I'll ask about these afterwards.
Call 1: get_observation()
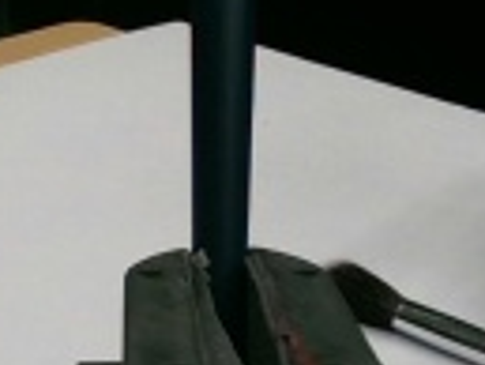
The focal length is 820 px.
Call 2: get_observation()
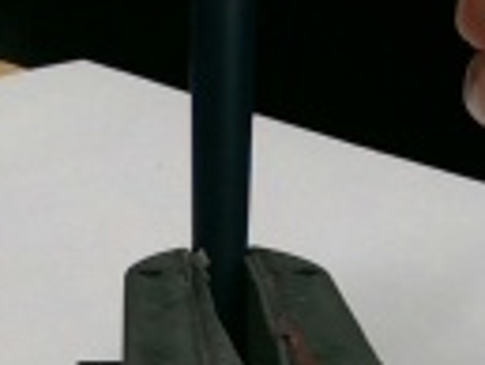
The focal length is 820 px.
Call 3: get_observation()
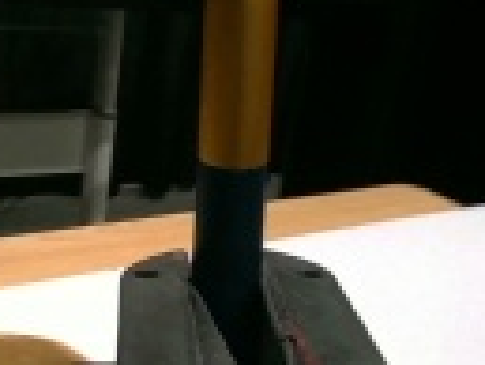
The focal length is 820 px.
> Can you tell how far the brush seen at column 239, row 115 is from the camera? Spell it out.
Ten centimetres
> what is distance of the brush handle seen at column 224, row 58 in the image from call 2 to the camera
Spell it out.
Nine centimetres
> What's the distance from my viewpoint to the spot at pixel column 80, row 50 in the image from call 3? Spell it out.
One hundred eighty-six centimetres
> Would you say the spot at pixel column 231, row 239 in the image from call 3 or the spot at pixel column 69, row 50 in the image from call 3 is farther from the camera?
The spot at pixel column 69, row 50 in the image from call 3
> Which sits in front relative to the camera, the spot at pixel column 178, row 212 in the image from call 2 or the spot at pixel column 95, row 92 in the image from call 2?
The spot at pixel column 178, row 212 in the image from call 2
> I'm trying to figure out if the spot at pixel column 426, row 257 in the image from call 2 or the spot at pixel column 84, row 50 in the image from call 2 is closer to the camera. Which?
The spot at pixel column 426, row 257 in the image from call 2
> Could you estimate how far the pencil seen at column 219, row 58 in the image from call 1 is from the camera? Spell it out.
Nine centimetres
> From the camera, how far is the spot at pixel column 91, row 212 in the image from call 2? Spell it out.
Thirty-nine centimetres
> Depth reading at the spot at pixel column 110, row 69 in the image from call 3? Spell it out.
One hundred eighty-two centimetres
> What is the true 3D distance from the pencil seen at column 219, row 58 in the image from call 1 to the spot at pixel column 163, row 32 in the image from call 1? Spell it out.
Fifty-seven centimetres
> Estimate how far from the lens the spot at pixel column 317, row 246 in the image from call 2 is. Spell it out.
Thirty-nine centimetres
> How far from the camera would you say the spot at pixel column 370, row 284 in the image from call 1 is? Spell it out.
Thirty-two centimetres
